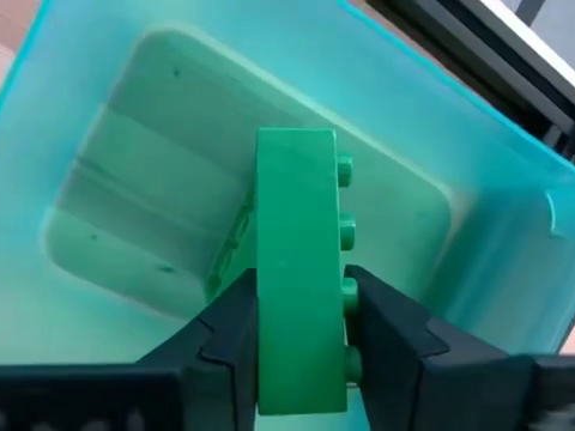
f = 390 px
Operator: Guess how far the smooth underside @ (x=278, y=346) is from the lens. A rough figure will do. Don't use digits.
Robot: Eight centimetres.
Operator: How much distance separates the camera from the point at (x=249, y=354)? A rough figure will do. Don't use digits.
Robot: Eight centimetres.
Operator: I want to know how far the point at (x=267, y=126) is from the camera. A rough figure will do. Don't use digits.
Robot: Seventeen centimetres.
Operator: How far does the camera sit from the point at (x=144, y=250)? A rough figure will do. Don't use digits.
Robot: Sixteen centimetres.
Operator: How far from the green block @ (x=296, y=240) is the green bin @ (x=116, y=252)? A rough figure will do. Don't use digits.
Robot: Ten centimetres.
Operator: Let me check the distance from the point at (x=550, y=304) to the smooth underside @ (x=278, y=346). A rough figure will do. Don't use digits.
Robot: Thirteen centimetres.
